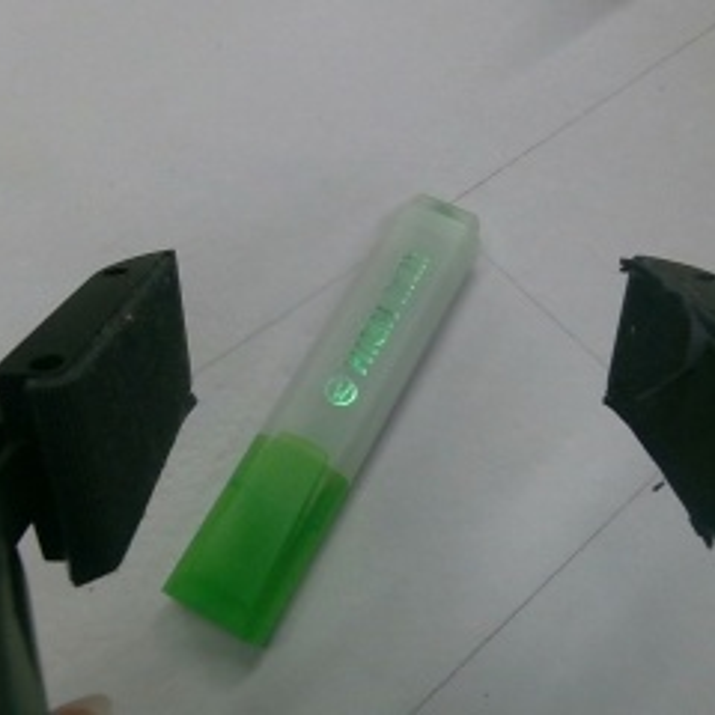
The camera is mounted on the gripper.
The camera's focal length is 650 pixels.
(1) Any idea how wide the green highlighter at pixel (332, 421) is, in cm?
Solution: 2.5 cm
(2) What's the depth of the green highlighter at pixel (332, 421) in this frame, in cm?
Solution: 14.9 cm
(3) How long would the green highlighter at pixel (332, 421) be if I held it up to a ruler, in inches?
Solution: 4.6 in
